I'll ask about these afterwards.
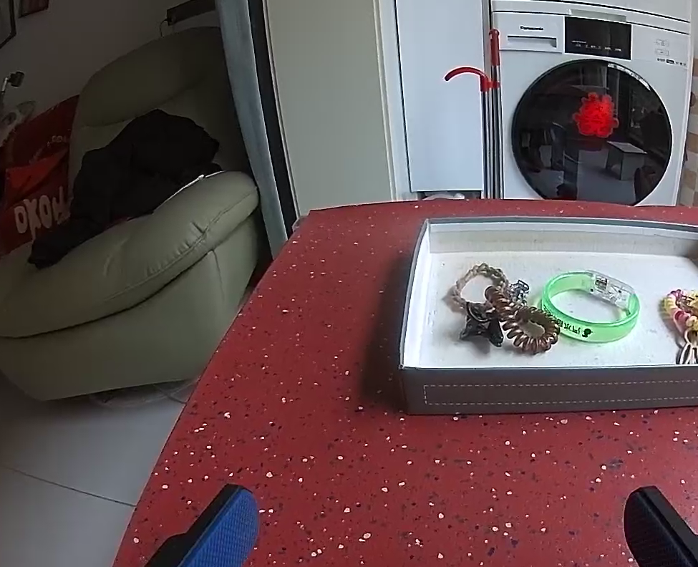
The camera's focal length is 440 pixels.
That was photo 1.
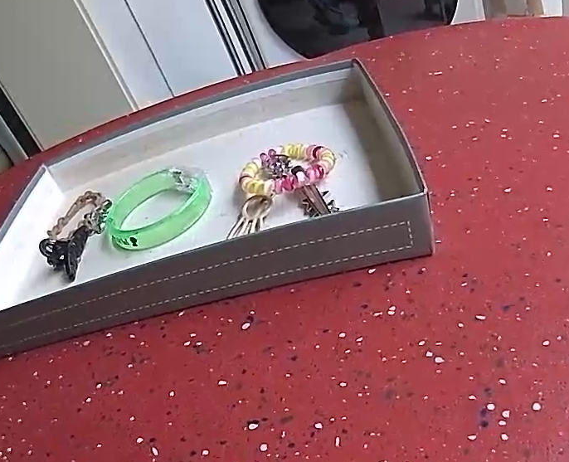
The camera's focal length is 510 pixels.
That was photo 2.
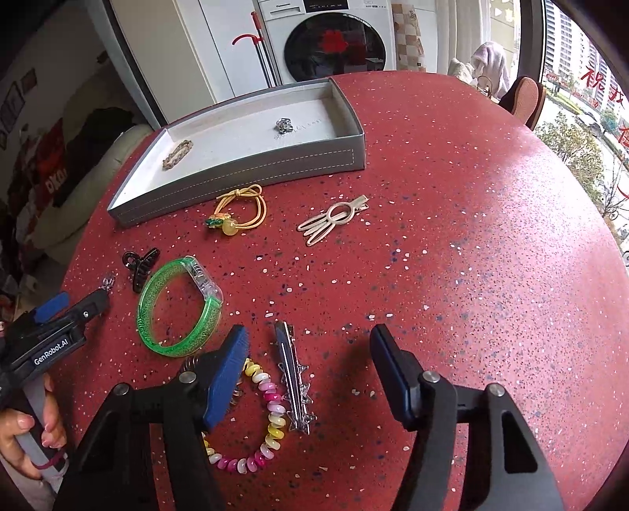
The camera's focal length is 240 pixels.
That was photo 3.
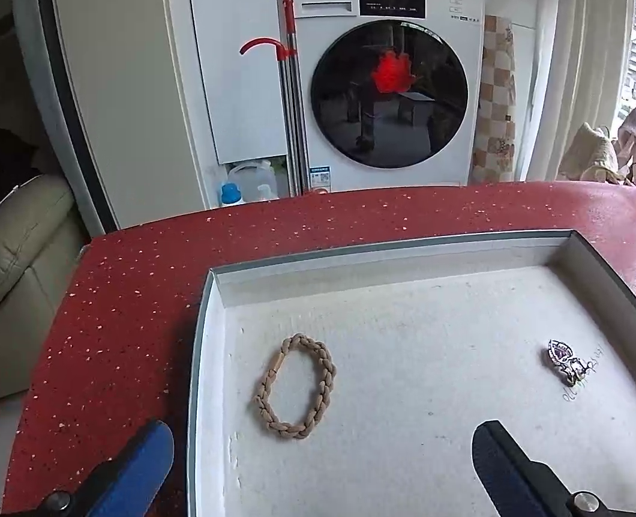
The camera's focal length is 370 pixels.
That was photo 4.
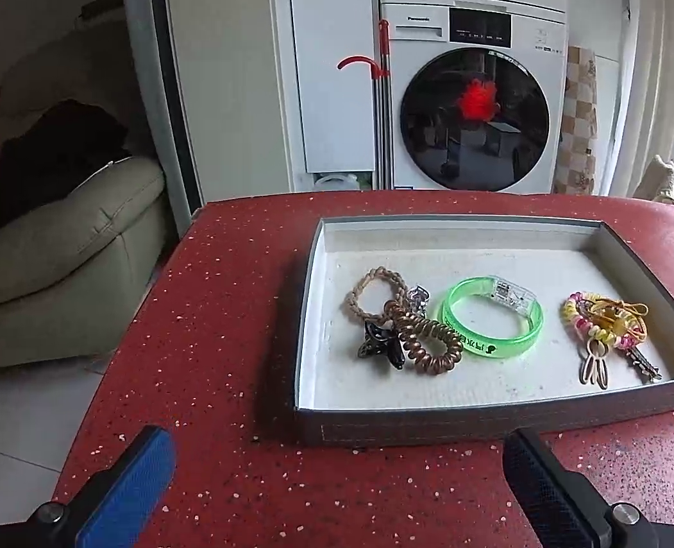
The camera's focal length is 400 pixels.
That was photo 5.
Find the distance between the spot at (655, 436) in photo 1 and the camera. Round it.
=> It's roughly 19 cm from the lens.
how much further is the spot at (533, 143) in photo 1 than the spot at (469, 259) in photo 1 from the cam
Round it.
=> Estimated 77 cm.
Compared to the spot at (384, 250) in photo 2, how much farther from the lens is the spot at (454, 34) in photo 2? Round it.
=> Looks like 25 cm.
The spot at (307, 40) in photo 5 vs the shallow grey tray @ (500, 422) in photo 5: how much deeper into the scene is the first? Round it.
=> 88 cm farther.
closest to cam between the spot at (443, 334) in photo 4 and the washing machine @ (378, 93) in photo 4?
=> The spot at (443, 334) in photo 4 is in front.
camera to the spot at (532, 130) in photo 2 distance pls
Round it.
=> It's 32 cm away.
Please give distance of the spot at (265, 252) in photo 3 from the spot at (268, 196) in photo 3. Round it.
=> About 6 cm, straight-line.
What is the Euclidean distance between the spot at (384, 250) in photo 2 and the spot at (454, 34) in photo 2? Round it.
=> I'd say 37 cm.
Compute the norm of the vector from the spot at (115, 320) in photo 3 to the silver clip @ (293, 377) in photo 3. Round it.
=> About 18 cm apart.
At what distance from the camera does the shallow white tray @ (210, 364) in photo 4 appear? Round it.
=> Depth: 20 cm.
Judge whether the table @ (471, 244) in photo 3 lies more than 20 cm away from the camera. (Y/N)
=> N.
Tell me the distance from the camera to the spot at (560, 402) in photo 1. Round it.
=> I'd say 22 cm.
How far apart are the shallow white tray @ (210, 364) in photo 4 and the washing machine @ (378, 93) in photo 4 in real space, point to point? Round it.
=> roughly 105 cm
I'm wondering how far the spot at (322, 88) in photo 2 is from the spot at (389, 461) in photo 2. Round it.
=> ~31 cm
